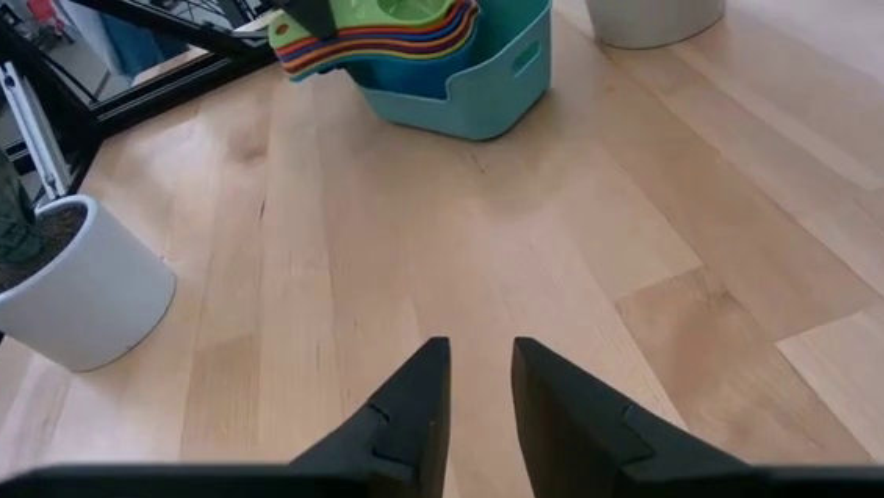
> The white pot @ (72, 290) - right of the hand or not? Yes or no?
No.
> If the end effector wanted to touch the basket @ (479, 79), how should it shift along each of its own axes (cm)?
1.6 cm to the right; 6.3 cm up; 24.7 cm forward.
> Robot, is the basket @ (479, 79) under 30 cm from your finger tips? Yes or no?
Yes.
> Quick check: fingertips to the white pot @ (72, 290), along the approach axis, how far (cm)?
18.1 cm.
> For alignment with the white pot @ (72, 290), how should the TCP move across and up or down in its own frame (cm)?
22.5 cm to the left; 5.3 cm down.
